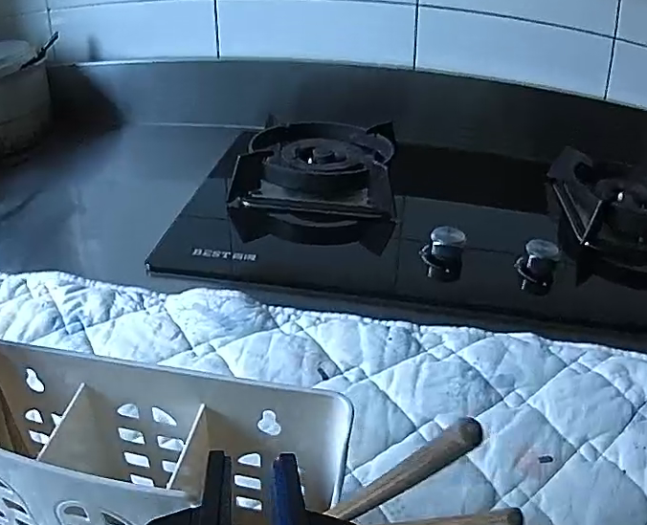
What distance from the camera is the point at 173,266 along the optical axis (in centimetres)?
61.4

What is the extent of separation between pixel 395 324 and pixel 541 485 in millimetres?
191

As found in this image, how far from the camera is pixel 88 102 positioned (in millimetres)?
989

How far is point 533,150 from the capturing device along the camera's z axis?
923 mm

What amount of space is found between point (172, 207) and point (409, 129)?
1.384 feet

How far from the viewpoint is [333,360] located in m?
0.47

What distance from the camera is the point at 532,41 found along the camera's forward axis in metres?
0.86

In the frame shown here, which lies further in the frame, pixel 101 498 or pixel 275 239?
pixel 275 239

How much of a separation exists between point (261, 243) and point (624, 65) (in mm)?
675

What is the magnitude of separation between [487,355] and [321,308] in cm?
17.2

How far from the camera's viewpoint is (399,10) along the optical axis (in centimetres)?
87.4

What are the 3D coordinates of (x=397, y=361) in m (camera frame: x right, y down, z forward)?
(0.060, 0.079, 0.467)

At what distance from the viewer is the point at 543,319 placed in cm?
56.9

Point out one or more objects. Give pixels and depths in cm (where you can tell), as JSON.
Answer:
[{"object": "black glass gas hob", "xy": [456, 219]}, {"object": "white slotted plastic utensil caddy", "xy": [92, 439], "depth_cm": 26.4}, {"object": "white quilted cloth", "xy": [484, 382], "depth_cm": 45.1}]

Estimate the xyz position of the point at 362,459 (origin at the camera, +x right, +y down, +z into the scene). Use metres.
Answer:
(0.028, 0.133, 0.385)

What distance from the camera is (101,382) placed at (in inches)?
10.20

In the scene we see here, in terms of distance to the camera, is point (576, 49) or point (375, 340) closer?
point (375, 340)

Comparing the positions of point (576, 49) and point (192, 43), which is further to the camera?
point (192, 43)
